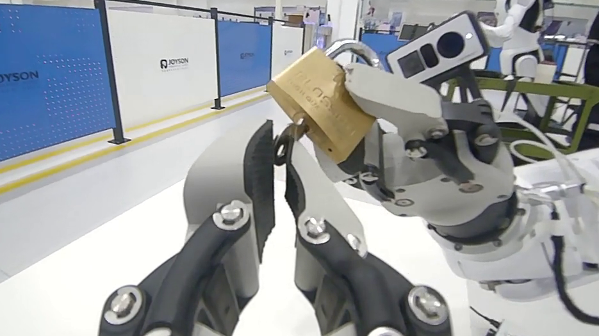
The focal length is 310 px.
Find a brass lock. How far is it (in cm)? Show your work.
Location: (308, 90)
Edges: (291, 65), (359, 141)
Size in the image = √((359 - 291)² + (141 - 65)²) = 102 px
Real size ≈ 4.4 cm
Depth = focal length · real size / size in the image = 310 · 4.4 / 102 = 13.4 cm
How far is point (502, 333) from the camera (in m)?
0.990
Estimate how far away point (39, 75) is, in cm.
192.5
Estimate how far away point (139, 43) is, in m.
2.611
